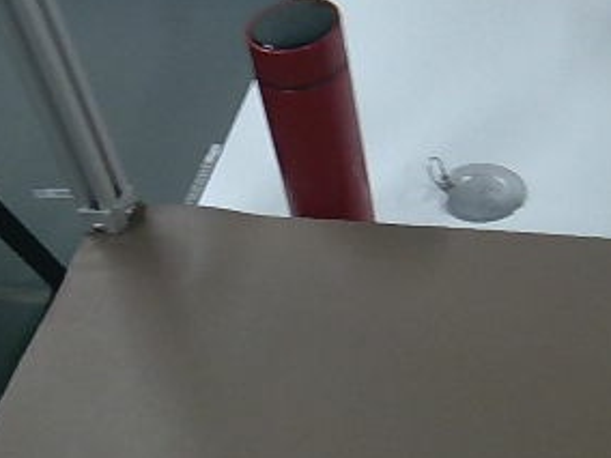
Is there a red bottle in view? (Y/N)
Y.
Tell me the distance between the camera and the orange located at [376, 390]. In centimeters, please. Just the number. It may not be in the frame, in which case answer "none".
none
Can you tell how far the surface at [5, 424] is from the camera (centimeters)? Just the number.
63.4
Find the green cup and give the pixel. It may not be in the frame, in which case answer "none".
none
